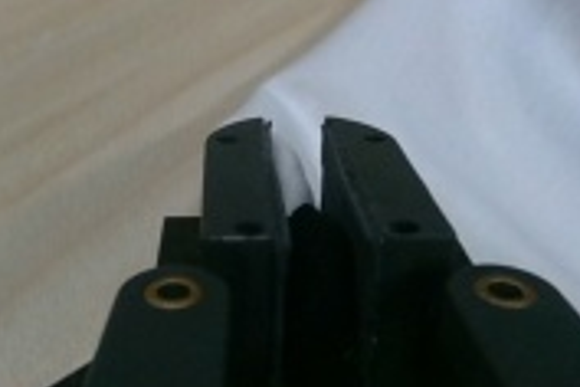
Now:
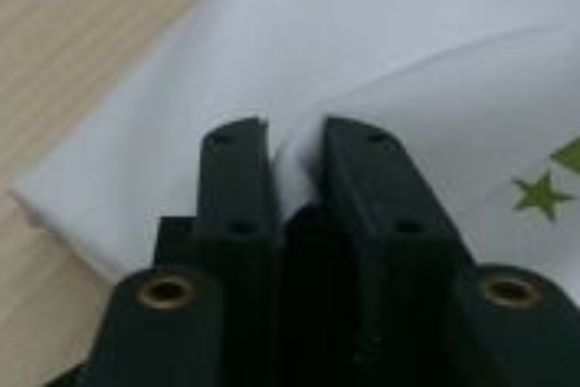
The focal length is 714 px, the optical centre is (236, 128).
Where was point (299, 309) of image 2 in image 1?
on the gripper
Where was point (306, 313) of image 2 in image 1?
on the gripper
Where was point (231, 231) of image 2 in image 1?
on the gripper
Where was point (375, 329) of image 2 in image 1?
on the gripper
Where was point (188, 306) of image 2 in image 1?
on the gripper
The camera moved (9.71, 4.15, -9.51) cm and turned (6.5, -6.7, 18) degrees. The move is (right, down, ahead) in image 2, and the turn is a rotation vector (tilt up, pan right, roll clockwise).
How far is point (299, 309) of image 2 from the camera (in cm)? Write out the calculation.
Match in image 1: it moves with the camera, so can't triangulate
Depth by eye ≈ 8.8 cm
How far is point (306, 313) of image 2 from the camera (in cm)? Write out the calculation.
Match in image 1: it moves with the camera, so can't triangulate
Depth by eye ≈ 8.7 cm
